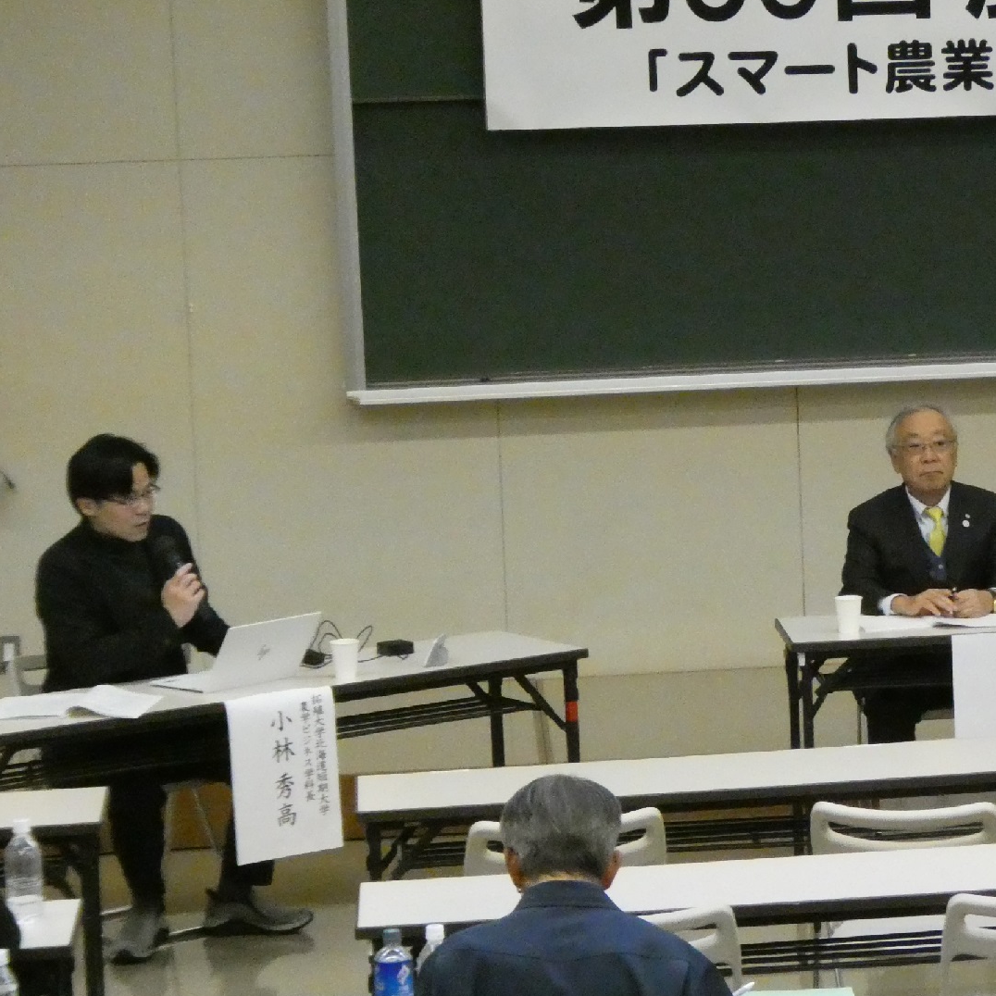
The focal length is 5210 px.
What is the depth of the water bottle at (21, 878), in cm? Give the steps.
Endpoints: (20, 818), (24, 923)
Actual size ≈ 21.4 cm
Apparent size = √((24 - 20)² + (923 - 818)²) = 105 px
Depth = focal length · actual size / apparent size = 5210 · 21.4 / 105 = 1061.8 cm
